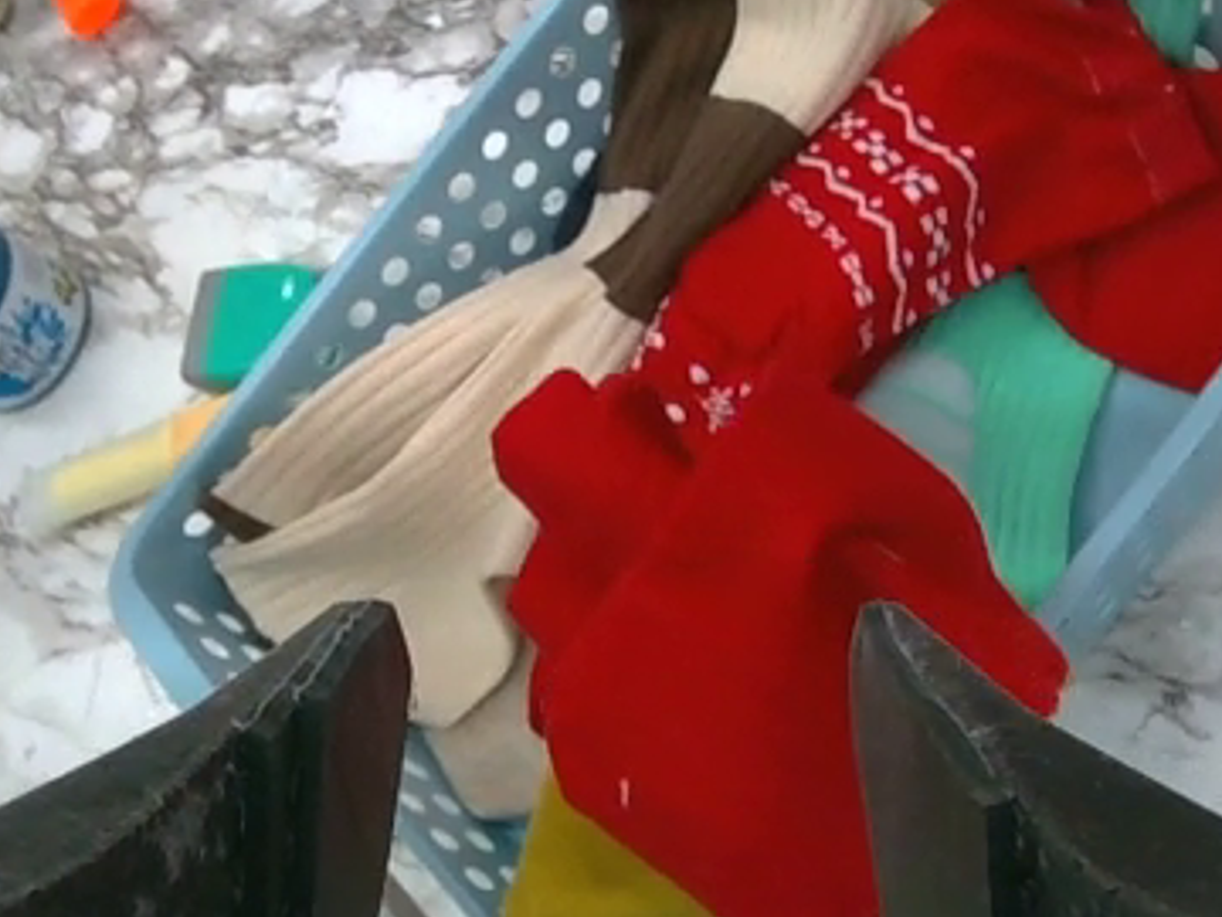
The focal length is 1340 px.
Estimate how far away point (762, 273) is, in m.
0.327
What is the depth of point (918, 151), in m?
0.326
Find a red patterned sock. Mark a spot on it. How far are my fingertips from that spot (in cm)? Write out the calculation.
Where the fingertips would meet: at (620, 639), depth: about 14.9 cm
Red patterned sock: at (1020, 130), depth: about 32.3 cm
Forward = object depth - fingertip depth = 32.3 - 14.9 = 17.4 cm
Right of the fingertips: about 9.0 cm
Down from the fingertips: about -10.1 cm
Straight-line distance = sqrt(forward^2 + right^2 + down^2) = sqrt(17.4^2 + 9.0^2 + (-10.1)^2) = 22.0 cm
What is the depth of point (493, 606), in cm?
35.8
